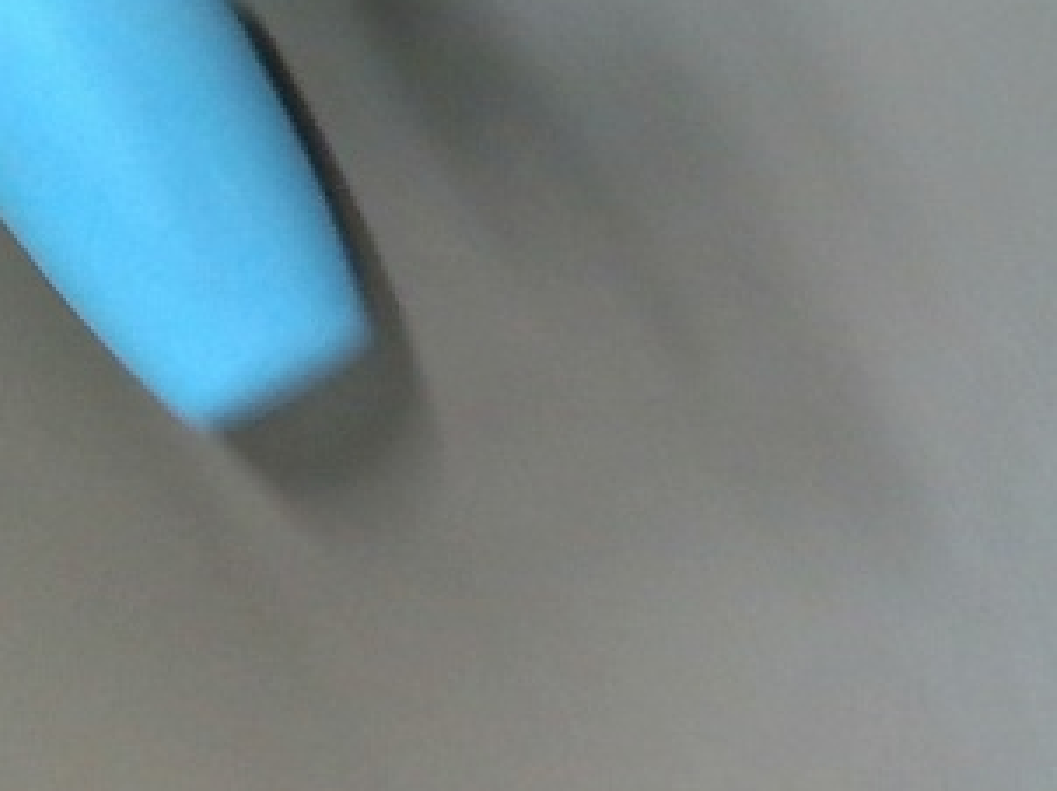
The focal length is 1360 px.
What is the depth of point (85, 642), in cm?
39.3
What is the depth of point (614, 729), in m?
0.372
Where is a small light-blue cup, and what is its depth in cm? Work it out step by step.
Position in the image: (75, 54)
Opposite edges: (22, 244), (266, 81)
Span in the image = sqrt((266 - 22)**2 + (244 - 81)**2) = 293 px
Physical span ~ 7.1 cm
Distance = focal length * physical span / span in the image = 1360 * 7.1 / 293 = 33.0 cm
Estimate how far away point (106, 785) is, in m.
0.400
